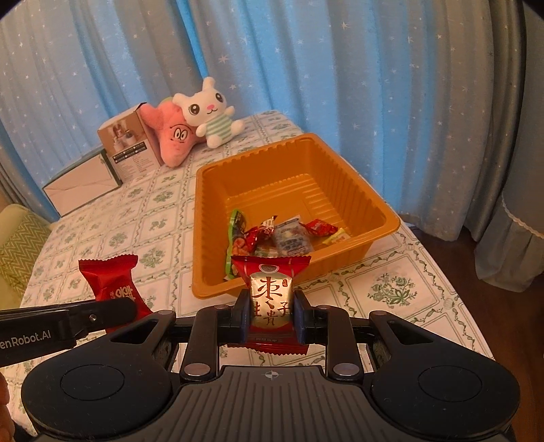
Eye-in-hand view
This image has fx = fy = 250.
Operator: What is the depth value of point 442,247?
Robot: Approximately 111.6 centimetres
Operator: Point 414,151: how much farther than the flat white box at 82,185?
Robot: Approximately 33.1 centimetres
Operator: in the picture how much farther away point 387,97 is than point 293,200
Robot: Approximately 35.2 centimetres
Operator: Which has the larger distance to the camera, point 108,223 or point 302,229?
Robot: Point 108,223
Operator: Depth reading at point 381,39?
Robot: Approximately 60.5 centimetres
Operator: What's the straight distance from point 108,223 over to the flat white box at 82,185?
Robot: Approximately 24.5 centimetres
